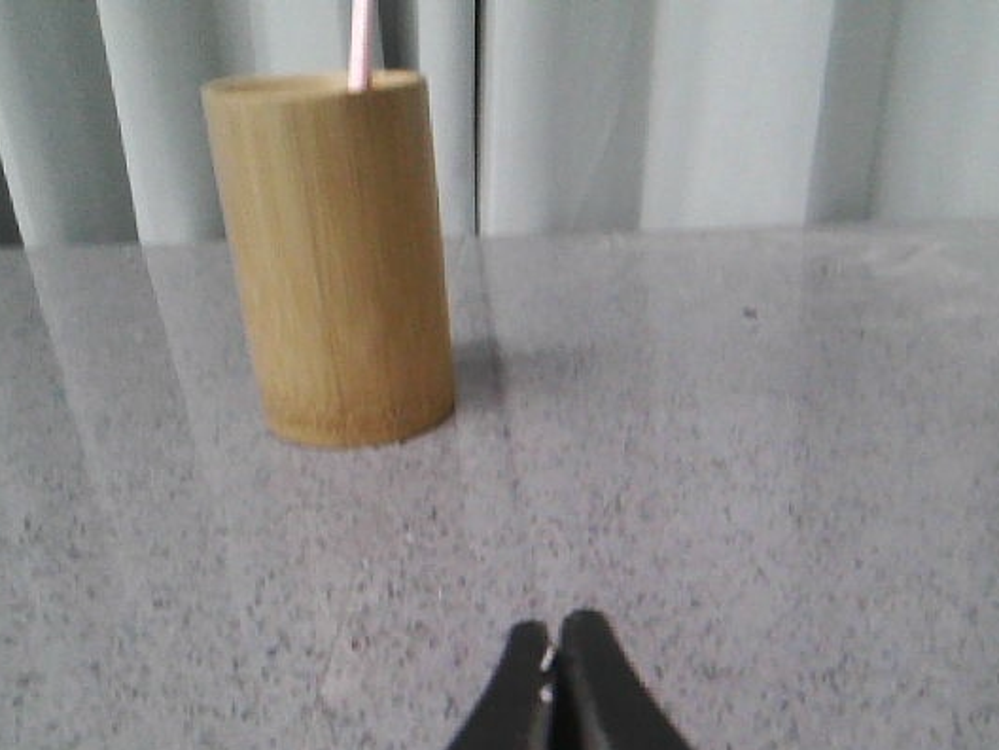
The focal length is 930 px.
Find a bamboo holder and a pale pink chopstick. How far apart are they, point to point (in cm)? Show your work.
Bamboo holder: pixel (324, 169), depth: about 31.4 cm
Pale pink chopstick: pixel (362, 33), depth: about 36.8 cm
Offset across the image: about 6.9 cm
Depth offset = 36.8 - 31.4 = 5.4 cm
Distance = sqrt(offset across the image^2 + depth offset^2) = sqrt(6.9^2 + 5.4^2) = 8.8 cm
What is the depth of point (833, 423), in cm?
37.3
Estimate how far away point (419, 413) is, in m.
0.369
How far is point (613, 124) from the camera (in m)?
0.669
